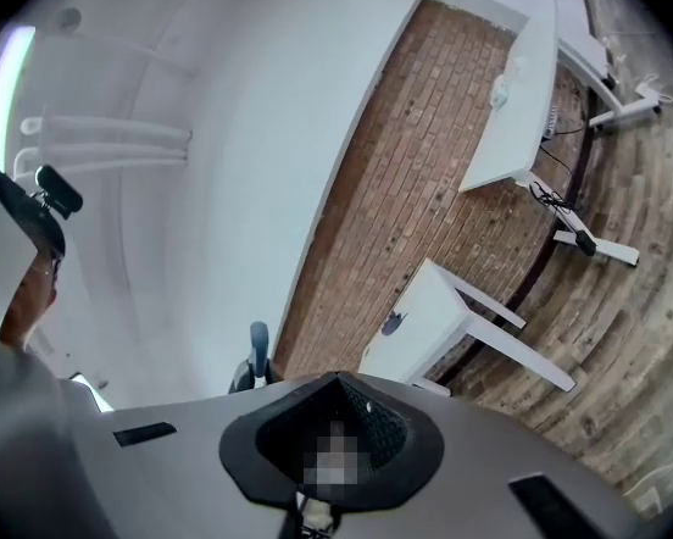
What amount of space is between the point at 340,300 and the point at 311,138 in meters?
1.01

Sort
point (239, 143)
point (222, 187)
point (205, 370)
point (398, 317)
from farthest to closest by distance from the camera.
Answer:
point (205, 370) > point (222, 187) > point (239, 143) > point (398, 317)

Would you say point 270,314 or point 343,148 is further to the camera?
point 270,314

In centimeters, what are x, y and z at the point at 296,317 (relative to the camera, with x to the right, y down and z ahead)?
(-31.8, 38.4, 141.6)

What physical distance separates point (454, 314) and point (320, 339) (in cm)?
116.7

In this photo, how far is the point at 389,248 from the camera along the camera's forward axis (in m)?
1.06

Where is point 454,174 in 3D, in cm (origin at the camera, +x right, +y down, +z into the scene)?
(62.8, -51.8, 84.3)

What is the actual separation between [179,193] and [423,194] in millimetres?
1904

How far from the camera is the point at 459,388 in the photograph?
100.2 cm

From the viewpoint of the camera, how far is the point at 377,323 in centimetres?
121.4

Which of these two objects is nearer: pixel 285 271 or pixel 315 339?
pixel 285 271

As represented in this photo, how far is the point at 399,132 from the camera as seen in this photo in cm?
86.7

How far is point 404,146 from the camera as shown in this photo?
88.4cm

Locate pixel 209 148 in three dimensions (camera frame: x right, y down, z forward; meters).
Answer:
(-0.936, -0.921, 1.083)

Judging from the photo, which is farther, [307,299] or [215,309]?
[215,309]

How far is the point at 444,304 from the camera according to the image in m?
0.51

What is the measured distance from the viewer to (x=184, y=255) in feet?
4.83

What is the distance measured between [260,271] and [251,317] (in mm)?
448

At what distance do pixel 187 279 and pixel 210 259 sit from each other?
0.53m

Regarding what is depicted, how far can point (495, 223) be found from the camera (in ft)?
2.72

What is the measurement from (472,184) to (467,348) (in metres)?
1.04

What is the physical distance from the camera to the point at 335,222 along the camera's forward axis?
43.85 inches

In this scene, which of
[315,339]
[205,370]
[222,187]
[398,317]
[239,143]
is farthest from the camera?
[205,370]
